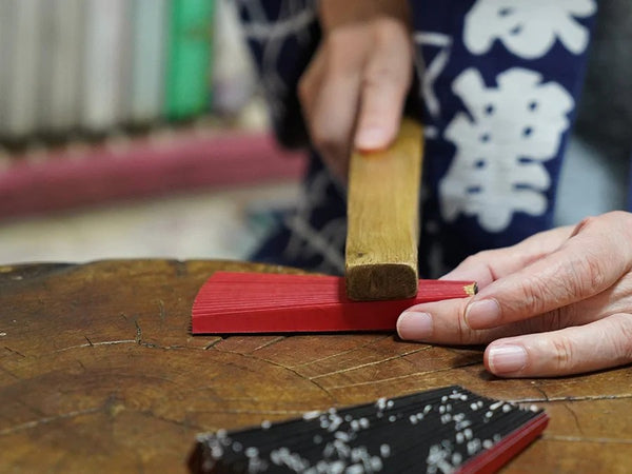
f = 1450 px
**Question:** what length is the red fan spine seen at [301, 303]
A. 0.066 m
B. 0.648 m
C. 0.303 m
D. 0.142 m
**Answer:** D

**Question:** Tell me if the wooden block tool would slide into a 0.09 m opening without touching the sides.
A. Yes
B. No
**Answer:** A

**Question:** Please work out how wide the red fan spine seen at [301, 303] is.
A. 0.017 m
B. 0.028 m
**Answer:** B

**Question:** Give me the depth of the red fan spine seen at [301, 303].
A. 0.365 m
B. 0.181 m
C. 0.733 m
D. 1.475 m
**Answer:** C

